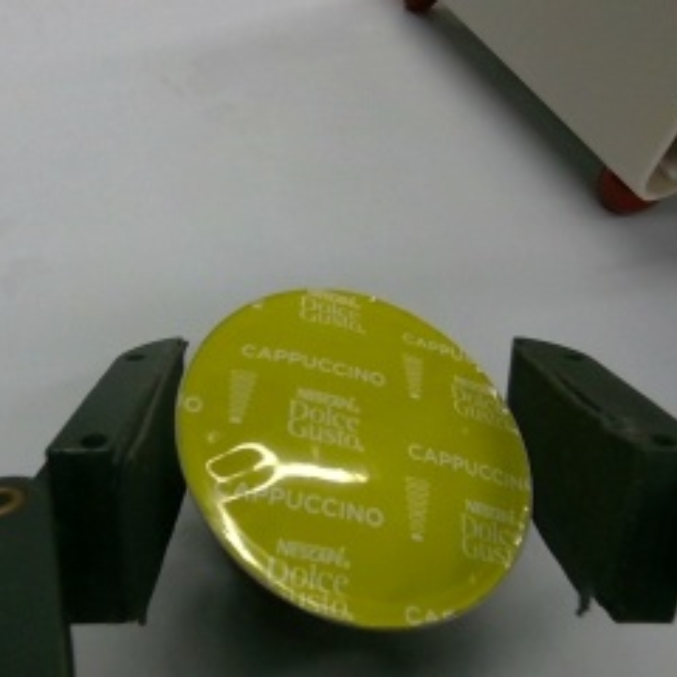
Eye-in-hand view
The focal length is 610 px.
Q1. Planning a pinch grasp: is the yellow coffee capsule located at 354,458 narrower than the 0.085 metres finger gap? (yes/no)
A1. Yes

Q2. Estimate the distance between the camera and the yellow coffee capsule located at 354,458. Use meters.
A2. 0.080 metres

